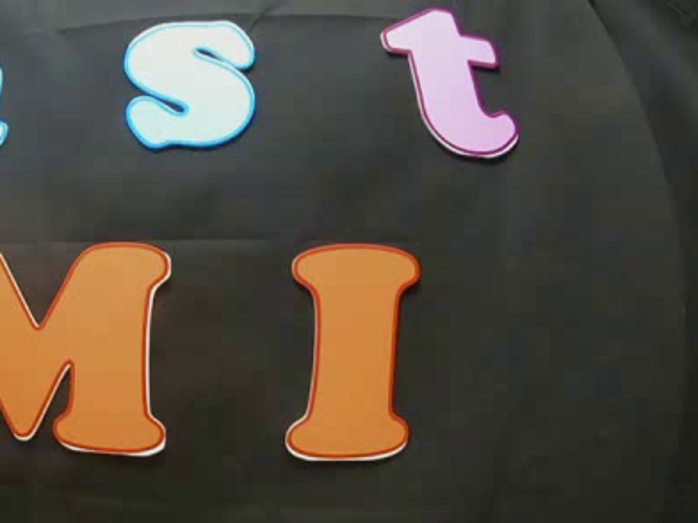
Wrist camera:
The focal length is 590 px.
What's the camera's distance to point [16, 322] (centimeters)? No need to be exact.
67 centimeters.
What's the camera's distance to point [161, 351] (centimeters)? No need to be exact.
70 centimeters.
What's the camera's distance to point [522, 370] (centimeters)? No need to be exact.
79 centimeters.
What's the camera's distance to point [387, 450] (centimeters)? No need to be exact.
74 centimeters.
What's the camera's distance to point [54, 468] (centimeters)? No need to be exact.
65 centimeters.
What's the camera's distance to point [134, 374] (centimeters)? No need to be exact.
69 centimeters.
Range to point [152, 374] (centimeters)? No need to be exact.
70 centimeters.
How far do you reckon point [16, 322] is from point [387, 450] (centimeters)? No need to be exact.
55 centimeters.
